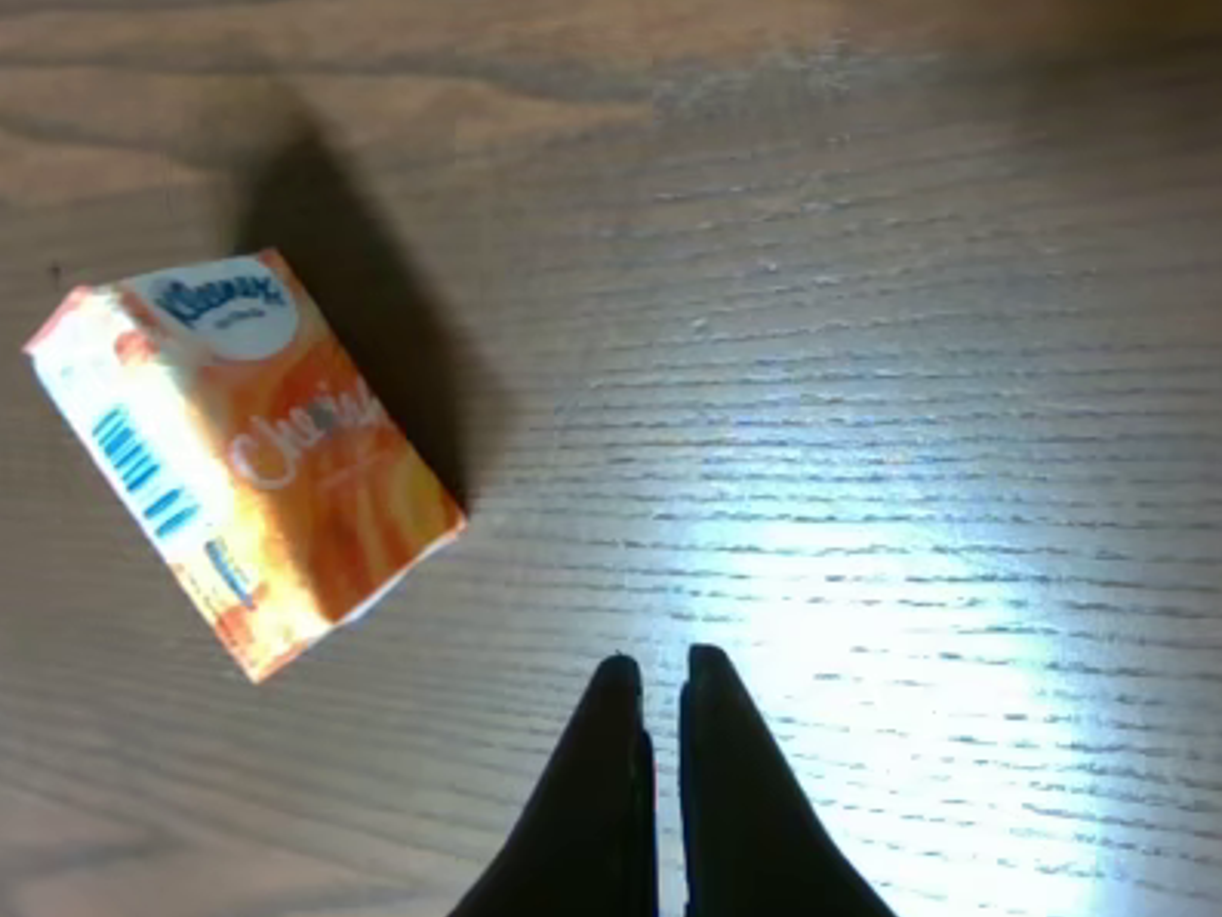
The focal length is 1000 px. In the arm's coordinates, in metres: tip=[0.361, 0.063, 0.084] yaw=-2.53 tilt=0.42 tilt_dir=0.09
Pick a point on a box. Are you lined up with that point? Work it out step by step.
Box: at (287, 500)
Spot straight below the gripper: (832, 463)
Error right in the picture ~ -0.088 m
Error up in the picture ~ -0.005 m
Picture right, in the arm's axes = (cos(yaw), sin(yaw)) = (cos(-2.53), sin(-2.53)) = (-0.819, -0.574)
Picture up, in the arm's axes = (-sin(yaw), cos(yaw)) = (0.574, -0.819)
Move = error right * picture right + error up * picture up = -0.088 * (-0.819, -0.574) + (-0.005) * (0.574, -0.819) = (0.069, 0.055) m
Goal = tip + move = (0.361, 0.063) + (0.069, 0.055) = (0.430, 0.118) m
Length of the move = sqrt(0.069**2 + 0.055**2) = 0.088 m
Lined up (within 0.02 m)? 0.088 >= 0.02, so no
